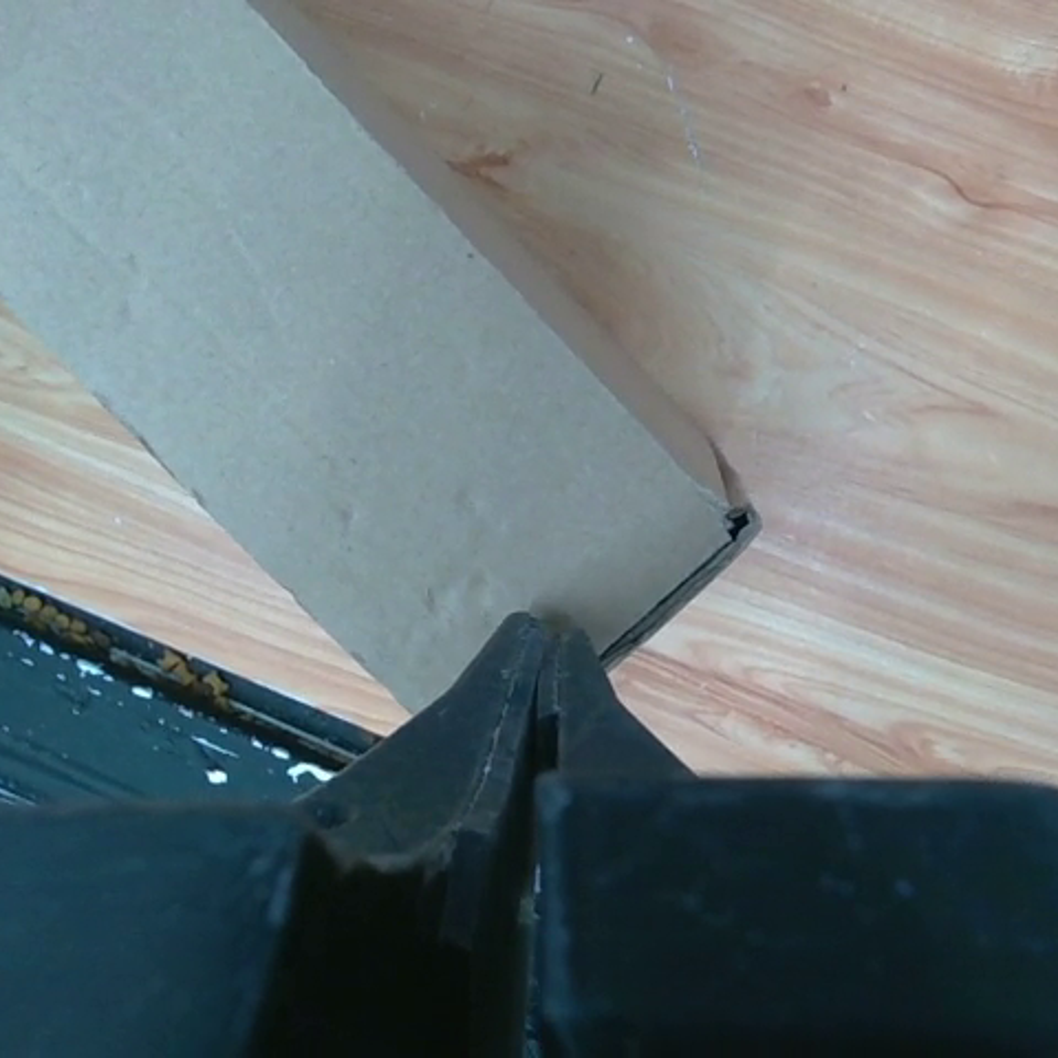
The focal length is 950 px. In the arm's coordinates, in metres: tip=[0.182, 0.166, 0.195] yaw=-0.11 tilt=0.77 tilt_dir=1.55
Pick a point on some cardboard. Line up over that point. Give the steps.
Cardboard: at (444, 461)
Going straight down, the gripper lands at: (618, 515)
Error right in the picture ≈ -0.015 m
Error up in the picture ≈ 0.028 m
Picture right, in the arm's axes = (cos(yaw), sin(yaw)) = (cos(-0.11), sin(-0.11)) = (0.994, -0.110)
Picture up, in the arm's axes = (-sin(yaw), cos(yaw)) = (0.110, 0.994)
Move = error right * picture right + error up * picture up = -0.015 * (0.994, -0.110) + 0.028 * (0.110, 0.994) = (-0.012, 0.029) m
New position = tip + move = (0.182, 0.166) + (-0.012, 0.029) = (0.170, 0.195) m
Length of the move = sqrt((-0.012)^2 + 0.029^2) = 0.031 m
Lined up to begin with (within 0.02 m)? 0.031 >= 0.02, so no
